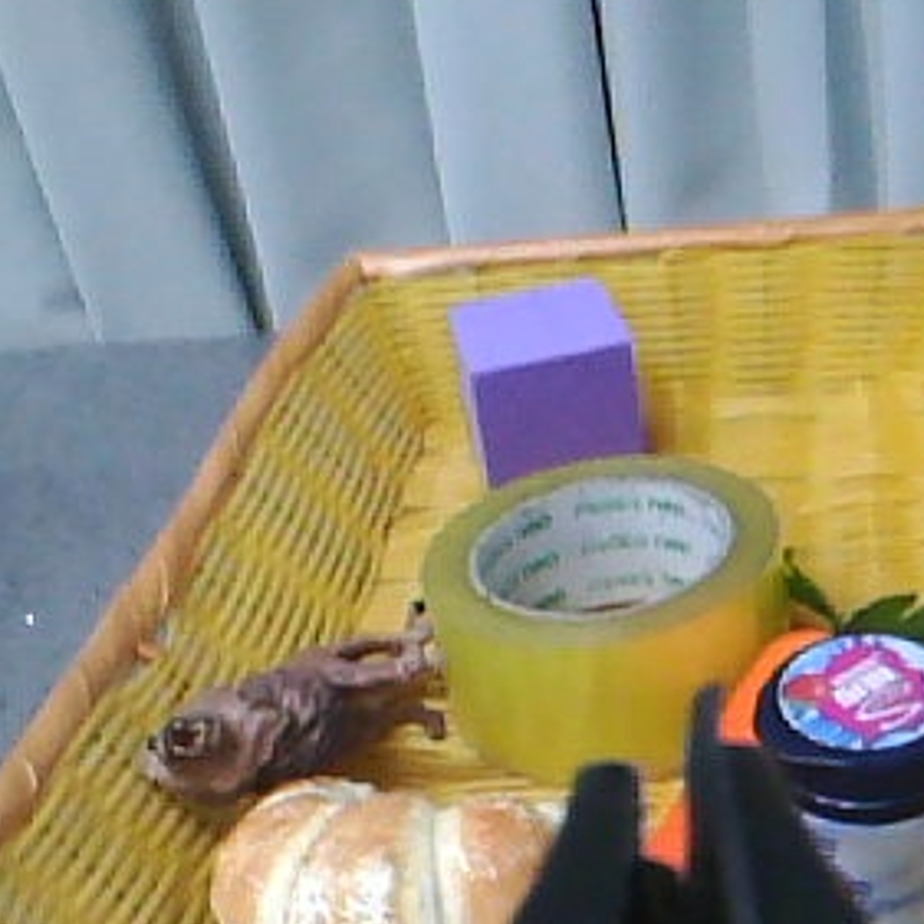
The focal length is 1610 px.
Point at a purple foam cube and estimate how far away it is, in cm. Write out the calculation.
Location: (550, 376)
Opposite edges: (468, 397), (637, 357)
Size in the image = sqrt((637 - 468)^2 + (397 - 357)^2) = 174 px
True size: about 6.3 cm
Distance = focal length * true size / size in the image = 1610 * 6.3 / 174 = 58.3 cm
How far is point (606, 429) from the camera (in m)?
0.597
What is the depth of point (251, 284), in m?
0.831
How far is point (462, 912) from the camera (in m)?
0.369
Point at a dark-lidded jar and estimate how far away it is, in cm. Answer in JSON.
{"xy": [879, 790], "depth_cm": 34.9}
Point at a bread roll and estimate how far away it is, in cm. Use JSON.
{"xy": [399, 882], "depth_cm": 37.1}
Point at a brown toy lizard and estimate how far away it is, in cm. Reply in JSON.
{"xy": [287, 711], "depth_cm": 43.8}
